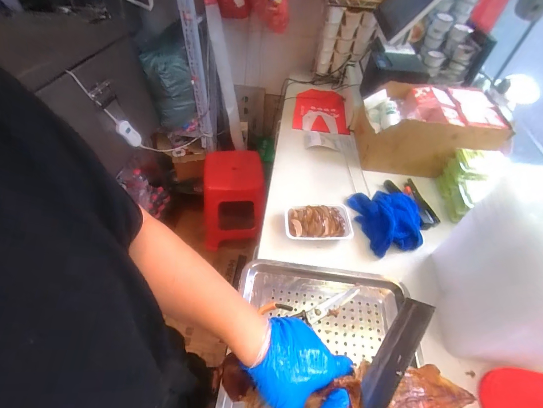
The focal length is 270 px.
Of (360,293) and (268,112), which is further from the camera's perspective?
(268,112)

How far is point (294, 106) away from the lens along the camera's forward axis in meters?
1.052

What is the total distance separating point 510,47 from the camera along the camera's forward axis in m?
0.740

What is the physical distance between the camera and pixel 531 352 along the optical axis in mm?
446

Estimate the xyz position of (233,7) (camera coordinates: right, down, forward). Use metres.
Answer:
(-0.206, -1.055, 1.460)

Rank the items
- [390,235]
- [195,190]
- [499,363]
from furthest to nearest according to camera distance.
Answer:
[195,190]
[390,235]
[499,363]

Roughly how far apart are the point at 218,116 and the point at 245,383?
1.491 metres

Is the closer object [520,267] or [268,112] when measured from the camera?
[520,267]

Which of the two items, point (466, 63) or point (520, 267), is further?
point (466, 63)

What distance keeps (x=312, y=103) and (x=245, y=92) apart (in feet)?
2.152

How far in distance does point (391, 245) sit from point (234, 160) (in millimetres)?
846

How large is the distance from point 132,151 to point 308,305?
127.9 cm

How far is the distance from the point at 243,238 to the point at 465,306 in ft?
3.593

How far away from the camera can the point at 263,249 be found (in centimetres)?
70.6

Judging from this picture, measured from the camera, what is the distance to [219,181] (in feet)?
4.184

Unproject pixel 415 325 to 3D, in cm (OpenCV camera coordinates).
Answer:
(15.3, 12.9, 29.0)

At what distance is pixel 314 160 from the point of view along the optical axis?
91.0cm

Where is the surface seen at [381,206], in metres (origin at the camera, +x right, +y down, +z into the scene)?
(0.278, 0.006, 0.693)

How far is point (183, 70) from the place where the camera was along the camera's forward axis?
3.872 ft

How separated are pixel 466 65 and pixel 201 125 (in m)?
1.087

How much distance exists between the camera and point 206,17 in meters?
1.366

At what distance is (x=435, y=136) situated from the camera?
28.89 inches

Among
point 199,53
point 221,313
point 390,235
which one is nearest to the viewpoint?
point 221,313
